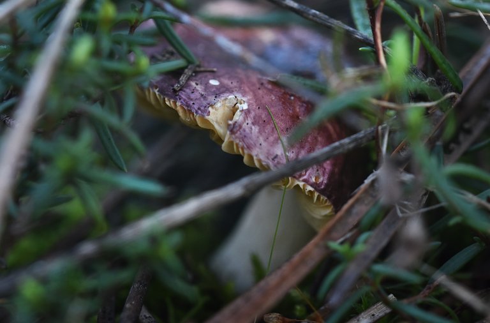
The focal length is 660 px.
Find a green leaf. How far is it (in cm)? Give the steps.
Position in the image: (335, 108)
Endpoints: (289, 137), (379, 83)
Apparent size = √((379 - 289)² + (137 - 83)²) = 105 px
Actual size ≈ 2.5 cm
Depth = focal length × actual size / apparent size = 660 × 2.5 / 105 = 15.7 cm
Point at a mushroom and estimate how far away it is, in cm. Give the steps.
Position in the image: (256, 140)
Endpoints: (187, 27), (305, 239)
Apparent size = √((305 - 187)² + (239 - 27)²) = 243 px
Actual size ≈ 7.8 cm
Depth = focal length × actual size / apparent size = 660 × 7.8 / 243 = 21.2 cm
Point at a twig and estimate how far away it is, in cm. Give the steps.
Position in the image: (366, 256)
Endpoints: (321, 312), (418, 192)
Apparent size = √((418 - 321)² + (312 - 192)²) = 154 px
Actual size ≈ 4.0 cm
Depth = focal length × actual size / apparent size = 660 × 4.0 / 154 = 17.1 cm
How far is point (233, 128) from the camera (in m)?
0.20
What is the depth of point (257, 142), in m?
0.20
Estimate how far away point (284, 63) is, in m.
0.27
